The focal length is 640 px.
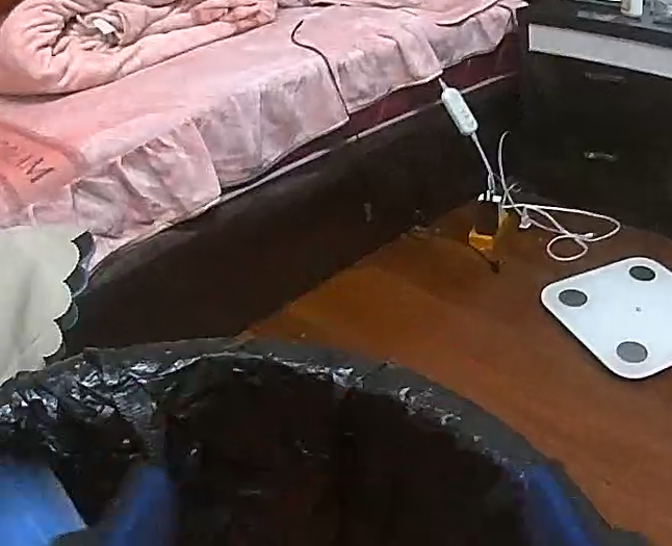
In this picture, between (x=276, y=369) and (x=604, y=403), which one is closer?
(x=276, y=369)

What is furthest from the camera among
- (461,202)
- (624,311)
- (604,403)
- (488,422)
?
(461,202)

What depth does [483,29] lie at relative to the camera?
1.41 meters

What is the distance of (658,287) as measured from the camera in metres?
1.12

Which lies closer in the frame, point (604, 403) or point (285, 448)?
point (285, 448)

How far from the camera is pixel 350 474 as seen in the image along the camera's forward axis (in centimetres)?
28.9

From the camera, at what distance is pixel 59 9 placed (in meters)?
1.10

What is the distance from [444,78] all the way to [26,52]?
0.88 metres

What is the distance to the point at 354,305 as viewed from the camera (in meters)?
1.22

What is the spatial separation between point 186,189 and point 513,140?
0.82 meters

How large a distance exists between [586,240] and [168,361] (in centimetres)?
119.7

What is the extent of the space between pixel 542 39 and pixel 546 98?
137 millimetres

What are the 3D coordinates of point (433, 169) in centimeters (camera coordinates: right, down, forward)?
(21.4, -23.2, 139.3)

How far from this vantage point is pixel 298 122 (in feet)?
3.76

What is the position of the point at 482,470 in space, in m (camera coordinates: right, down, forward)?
(0.057, 0.077, 0.237)

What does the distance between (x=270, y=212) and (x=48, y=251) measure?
0.67 metres

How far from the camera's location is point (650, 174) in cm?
123.9

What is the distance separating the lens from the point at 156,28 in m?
1.24

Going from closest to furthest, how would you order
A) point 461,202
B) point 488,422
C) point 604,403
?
point 488,422 < point 604,403 < point 461,202

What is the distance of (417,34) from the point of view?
1.29m

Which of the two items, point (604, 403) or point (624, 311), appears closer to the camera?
point (604, 403)

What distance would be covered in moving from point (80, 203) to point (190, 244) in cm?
20.5

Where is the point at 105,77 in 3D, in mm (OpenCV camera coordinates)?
(-453, -390, 1160)
